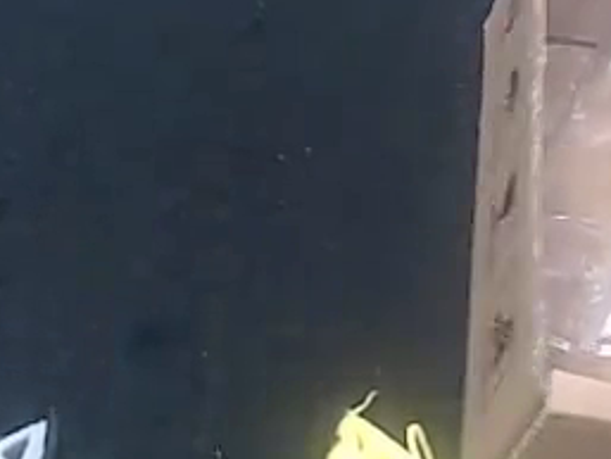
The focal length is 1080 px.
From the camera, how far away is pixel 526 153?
0.713 ft

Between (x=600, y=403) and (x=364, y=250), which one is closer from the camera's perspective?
(x=600, y=403)

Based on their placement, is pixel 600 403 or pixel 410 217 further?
pixel 410 217

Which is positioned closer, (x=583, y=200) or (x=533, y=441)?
(x=533, y=441)

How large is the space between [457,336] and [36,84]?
12.0 cm

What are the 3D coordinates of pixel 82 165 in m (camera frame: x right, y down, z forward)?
(-0.053, -0.015, 0.255)

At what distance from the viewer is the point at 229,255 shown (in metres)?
0.245

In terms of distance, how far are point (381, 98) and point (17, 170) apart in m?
0.094

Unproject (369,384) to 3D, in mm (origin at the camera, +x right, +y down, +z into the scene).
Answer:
(13, 33, 231)

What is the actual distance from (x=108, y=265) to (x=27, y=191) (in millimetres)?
28

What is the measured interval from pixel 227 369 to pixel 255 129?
0.068m

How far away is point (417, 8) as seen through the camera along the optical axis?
30.3cm

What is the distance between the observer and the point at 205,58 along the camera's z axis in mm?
281

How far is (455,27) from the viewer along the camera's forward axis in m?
0.301

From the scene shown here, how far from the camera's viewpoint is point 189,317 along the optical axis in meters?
0.234

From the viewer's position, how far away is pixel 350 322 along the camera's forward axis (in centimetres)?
23.9

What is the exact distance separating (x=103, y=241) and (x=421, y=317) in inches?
2.87

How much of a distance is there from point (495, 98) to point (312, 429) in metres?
0.092

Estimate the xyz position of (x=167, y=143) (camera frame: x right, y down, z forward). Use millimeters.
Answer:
(-33, -21, 262)

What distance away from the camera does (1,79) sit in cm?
26.7

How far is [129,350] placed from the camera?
0.743ft
